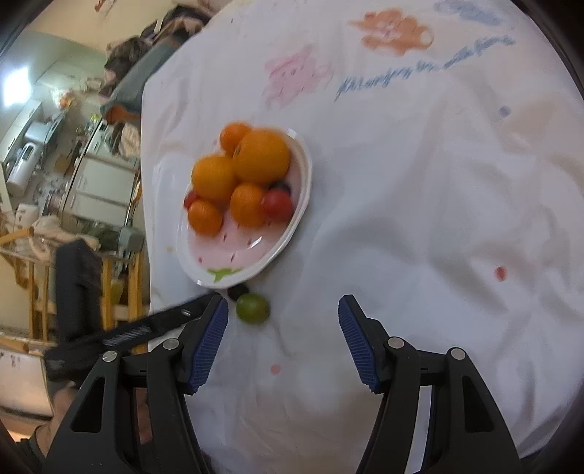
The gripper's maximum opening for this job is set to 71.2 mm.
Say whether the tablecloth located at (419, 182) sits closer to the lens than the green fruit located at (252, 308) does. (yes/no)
yes
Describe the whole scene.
A round dish with a white rim holds several orange and red fruits on a pale cloth with a faded floral pattern. A small green fruit and a dark one lie on the cloth just beside the dish. Black gripper parts reach in from the bottom, and wooden furniture stands on a patterned floor at the left.
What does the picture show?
A black gripper reaches over a cloth-covered surface toward a dish of orange and red fruit, with a green fruit and a dark one beside it.
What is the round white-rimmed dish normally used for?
Holding or serving food
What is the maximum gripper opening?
71.2 mm
